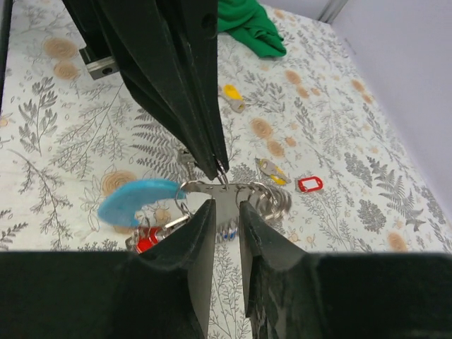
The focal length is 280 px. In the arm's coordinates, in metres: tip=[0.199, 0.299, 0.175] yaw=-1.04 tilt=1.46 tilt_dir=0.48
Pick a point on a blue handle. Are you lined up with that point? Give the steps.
Blue handle: pixel (120, 206)
Going straight down, the gripper lands at: (165, 273)
Gap right in the image ~ -0.054 m
Gap up in the image ~ 0.018 m
Image right, in the arm's axes = (cos(yaw), sin(yaw)) = (cos(-1.04), sin(-1.04)) = (0.506, -0.862)
Image up, in the arm's axes = (-sin(yaw), cos(yaw)) = (0.862, 0.506)
Move = gap right * image right + gap up * image up = -0.054 * (0.506, -0.862) + 0.018 * (0.862, 0.506) = (-0.012, 0.056) m
Goal = tip + move = (0.199, 0.299) + (-0.012, 0.056) = (0.187, 0.355) m
Length of the move = sqrt((-0.012)**2 + 0.056**2) = 0.057 m
Lined up (within 0.02 m)? 0.057 >= 0.02, so no
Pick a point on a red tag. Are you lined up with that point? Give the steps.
Red tag: pixel (301, 181)
Going straight down, the gripper lands at: (165, 273)
Gap right in the image ~ 0.187 m
Gap up in the image ~ 0.149 m
Image right, in the arm's axes = (cos(yaw), sin(yaw)) = (cos(-1.04), sin(-1.04)) = (0.506, -0.862)
Image up, in the arm's axes = (-sin(yaw), cos(yaw)) = (0.862, 0.506)
Move = gap right * image right + gap up * image up = 0.187 * (0.506, -0.862) + 0.149 * (0.862, 0.506) = (0.223, -0.086) m
Goal = tip + move = (0.199, 0.299) + (0.223, -0.086) = (0.422, 0.213) m
Length of the move = sqrt(0.223**2 + (-0.086)**2) = 0.239 m
Lined up (within 0.02 m)? 0.239 >= 0.02, so no
